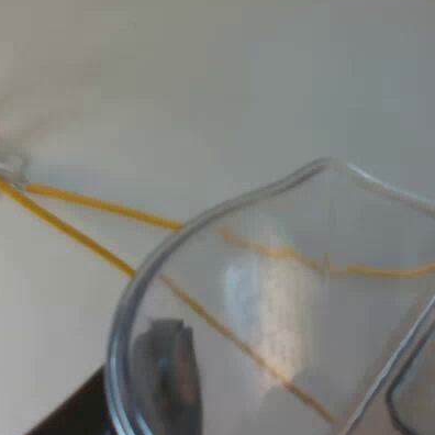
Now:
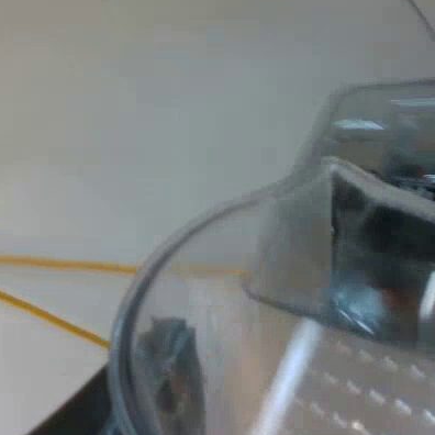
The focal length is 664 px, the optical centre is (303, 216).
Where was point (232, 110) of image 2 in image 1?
[378, 88]
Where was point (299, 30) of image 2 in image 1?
out of view
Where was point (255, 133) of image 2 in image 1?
[398, 119]
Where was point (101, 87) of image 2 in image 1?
[242, 36]
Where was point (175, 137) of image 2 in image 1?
[309, 107]
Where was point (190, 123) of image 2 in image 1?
[329, 94]
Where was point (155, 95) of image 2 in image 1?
[298, 55]
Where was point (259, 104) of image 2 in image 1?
[410, 87]
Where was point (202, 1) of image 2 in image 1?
out of view
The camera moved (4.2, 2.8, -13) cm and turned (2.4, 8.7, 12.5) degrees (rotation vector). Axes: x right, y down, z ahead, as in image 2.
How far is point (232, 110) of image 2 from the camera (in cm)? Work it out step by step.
Match in image 1: (378, 88)
Lens distortion: small
Without the rotation = (378, 88) rotated by (-2.4, -8.7, -12.5) degrees = (251, 115)
Shift in x = 251 − 232 = 19 px
Pixels from centre = 251 − 303 = -52 px
Depth = (focal length × move right − pixels from centre × move ahead) ÷ shift = (664 × 4.2 − (-52) × (-13)) ÷ 19 = (2788.8 − 676) ÷ 19 = 2112.8 ÷ 19 = 111.2 cm
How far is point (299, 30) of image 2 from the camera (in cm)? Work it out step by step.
Match in image 1: out of view, so can't triangulate
Depth ≈ 113.6 cm
